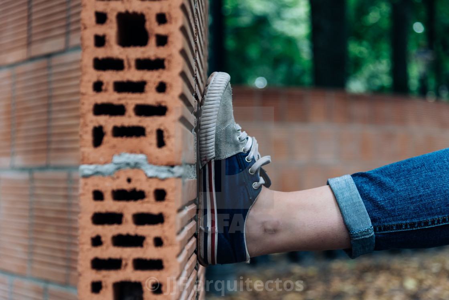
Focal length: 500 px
Let me know the depth of the sneaker at x=225, y=177. (in centimetres) No need to be exact. Answer in JSON. -> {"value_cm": 68}
Please report the distance between the lens and pixel x=404, y=207. (in centimetres) No need to be exact. Answer in JSON. -> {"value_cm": 65}
If you stretched a string from the rolled-up denim cuff at x=353, y=215 straight to the sneaker at x=225, y=177, how long would it be? (in centimetres) No need to be exact. Answer in JSON. -> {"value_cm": 18}
Estimate the distance between the camera and the rolled-up denim cuff. (in centimetres) No need to be exact. Answer in JSON. -> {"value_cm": 66}
What is the direct line distance between pixel x=47, y=181 and pixel x=441, y=217? (in centimetres) No need to be exact. Answer in JSON. -> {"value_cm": 57}
From the camera's viewpoint, is pixel x=441, y=217 closer in than pixel x=47, y=181? Answer in JSON. -> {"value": true}
How far off is pixel x=217, y=119 from whoever took this picture? (in centimetres) No need to be exact. Answer in JSON. -> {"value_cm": 68}
